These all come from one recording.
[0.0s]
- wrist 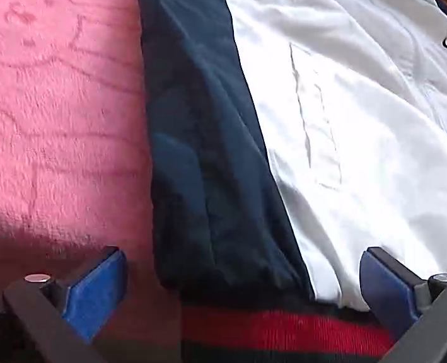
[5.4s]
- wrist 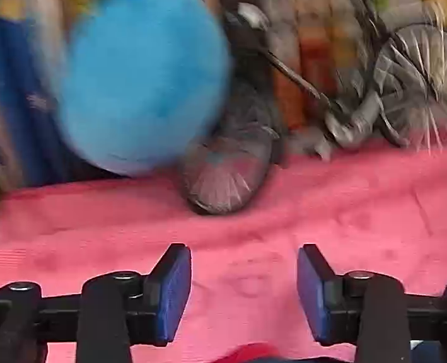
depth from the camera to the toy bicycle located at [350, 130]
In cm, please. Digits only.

21.3

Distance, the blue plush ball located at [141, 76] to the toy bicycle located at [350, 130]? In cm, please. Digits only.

10.1

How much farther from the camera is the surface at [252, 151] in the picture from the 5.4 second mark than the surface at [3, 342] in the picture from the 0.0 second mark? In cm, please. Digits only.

11.5

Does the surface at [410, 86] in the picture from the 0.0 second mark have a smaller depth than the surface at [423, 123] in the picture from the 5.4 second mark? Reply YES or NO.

NO

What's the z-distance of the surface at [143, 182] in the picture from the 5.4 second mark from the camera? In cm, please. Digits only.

22.0

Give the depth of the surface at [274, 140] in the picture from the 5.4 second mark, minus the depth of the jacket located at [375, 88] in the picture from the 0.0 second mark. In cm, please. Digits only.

-8.6

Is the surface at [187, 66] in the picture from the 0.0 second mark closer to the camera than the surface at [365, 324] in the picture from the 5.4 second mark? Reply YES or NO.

NO

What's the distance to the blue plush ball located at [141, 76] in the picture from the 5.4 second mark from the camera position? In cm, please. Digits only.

16.6

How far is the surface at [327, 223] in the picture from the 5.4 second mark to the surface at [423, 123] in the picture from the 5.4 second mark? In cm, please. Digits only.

7.6

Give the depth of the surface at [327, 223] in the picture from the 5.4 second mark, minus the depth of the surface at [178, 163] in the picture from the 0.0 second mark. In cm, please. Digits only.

3.2

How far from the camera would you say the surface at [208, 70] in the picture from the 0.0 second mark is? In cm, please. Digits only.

17.8

